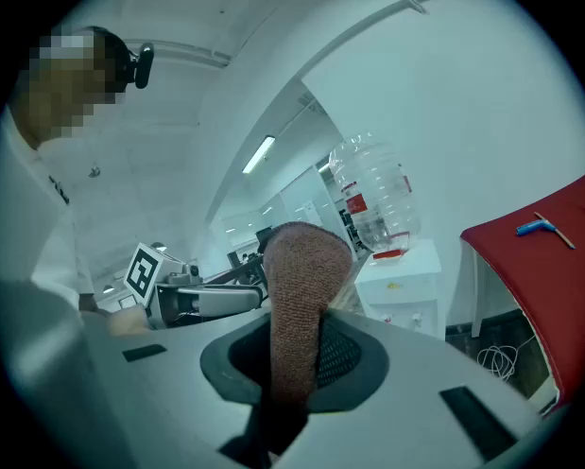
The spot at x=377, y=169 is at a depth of 14.6in.
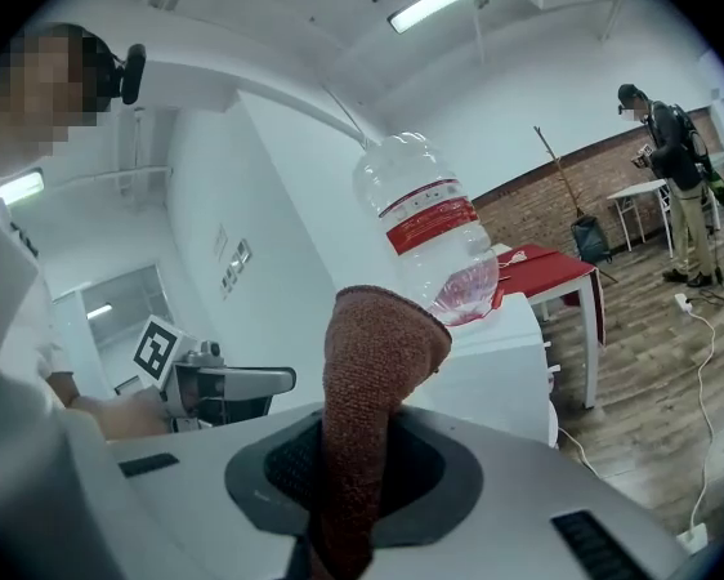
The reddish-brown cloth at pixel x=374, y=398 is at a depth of 2.9in.
